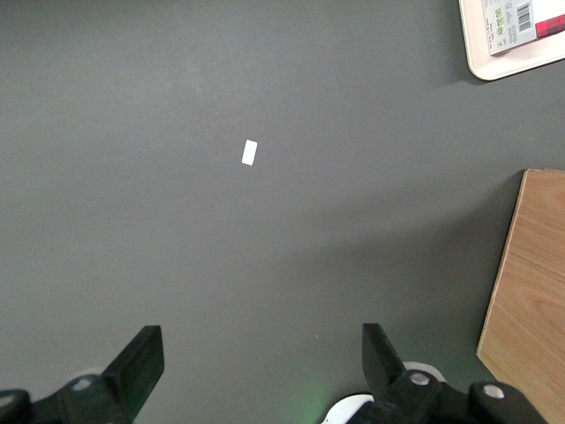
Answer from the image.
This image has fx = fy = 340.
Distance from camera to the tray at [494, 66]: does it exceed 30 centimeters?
Yes

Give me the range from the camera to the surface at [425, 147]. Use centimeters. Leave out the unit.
54.7

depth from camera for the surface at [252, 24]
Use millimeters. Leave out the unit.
504

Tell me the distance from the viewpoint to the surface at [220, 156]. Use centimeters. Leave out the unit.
55.1

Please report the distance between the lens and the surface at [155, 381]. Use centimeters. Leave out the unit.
13.8

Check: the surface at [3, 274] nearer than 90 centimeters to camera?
Yes

